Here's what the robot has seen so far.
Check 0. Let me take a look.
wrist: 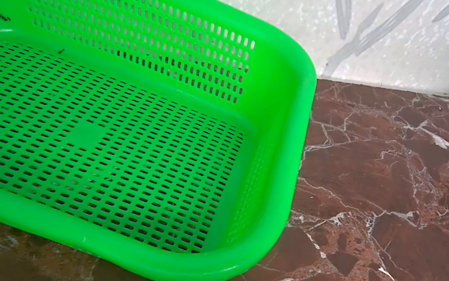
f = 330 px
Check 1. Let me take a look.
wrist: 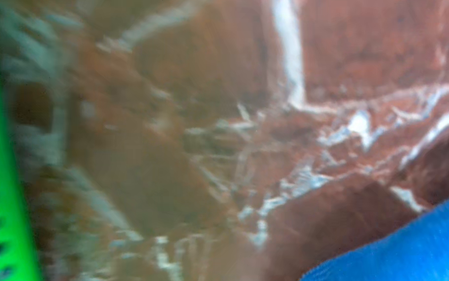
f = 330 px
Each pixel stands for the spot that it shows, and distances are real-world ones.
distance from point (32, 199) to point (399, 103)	0.122 meters
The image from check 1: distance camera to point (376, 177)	0.078 meters
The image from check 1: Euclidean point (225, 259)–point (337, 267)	0.034 meters
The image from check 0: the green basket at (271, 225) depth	0.196 meters
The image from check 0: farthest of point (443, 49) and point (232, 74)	Point (443, 49)
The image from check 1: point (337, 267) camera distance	0.083 meters
